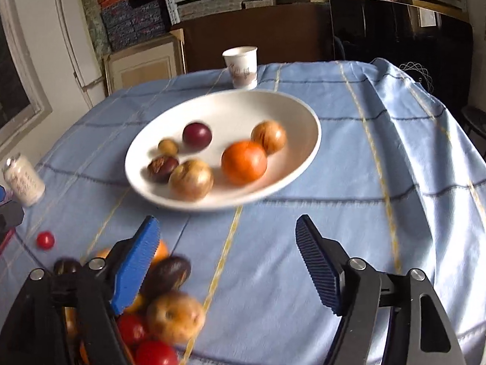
- Estimate the dark fruit @ [197, 136]'s real width, not how big it looks in the image.
- approx. 40 millimeters
- Find the distance between the pale brown round fruit @ [269, 135] and the camera.
- approx. 260 millimeters
- Tell me the distance from the camera to the white plate.
- approx. 378 millimeters
- From this vantage point, how far off is the dark fruit @ [197, 136]?
- approx. 297 millimeters
